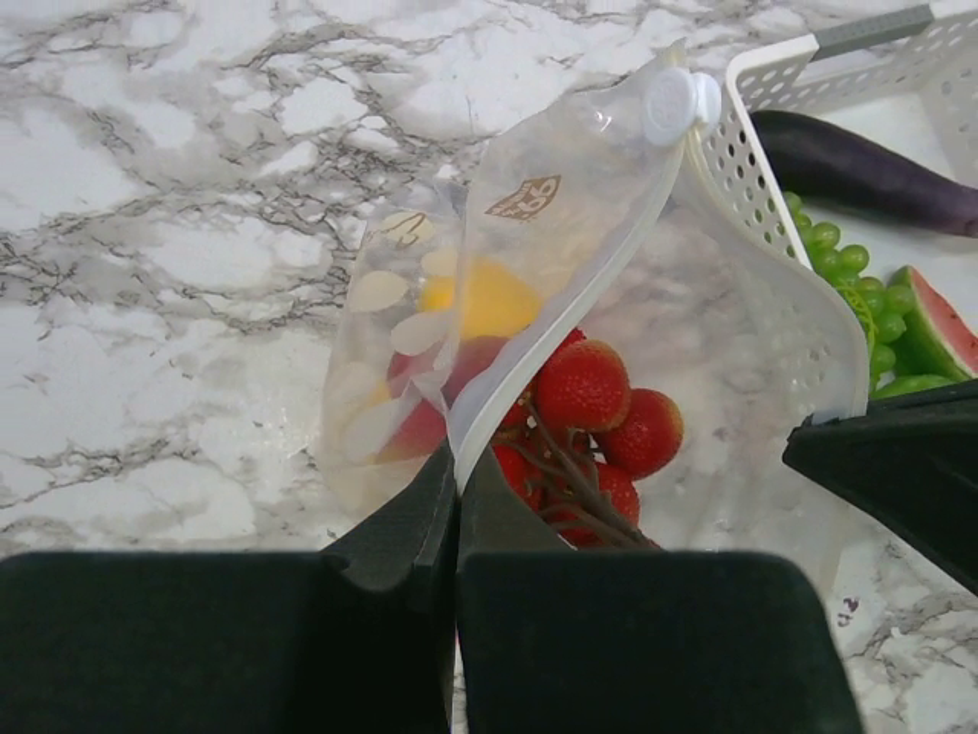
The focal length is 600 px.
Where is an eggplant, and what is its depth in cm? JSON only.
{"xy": [822, 161], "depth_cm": 37.8}
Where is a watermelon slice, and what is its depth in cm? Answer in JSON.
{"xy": [939, 344], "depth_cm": 37.1}
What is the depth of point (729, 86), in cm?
34.0
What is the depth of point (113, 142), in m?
0.392
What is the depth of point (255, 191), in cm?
39.4
